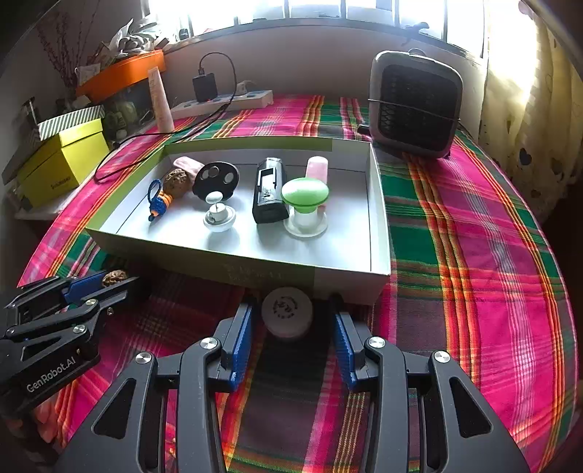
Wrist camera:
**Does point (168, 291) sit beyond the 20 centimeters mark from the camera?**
No.

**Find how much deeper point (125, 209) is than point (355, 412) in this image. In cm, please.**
10.0 centimeters.

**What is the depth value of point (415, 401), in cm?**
8.7 centimeters.

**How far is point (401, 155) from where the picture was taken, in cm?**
24.0 centimeters.

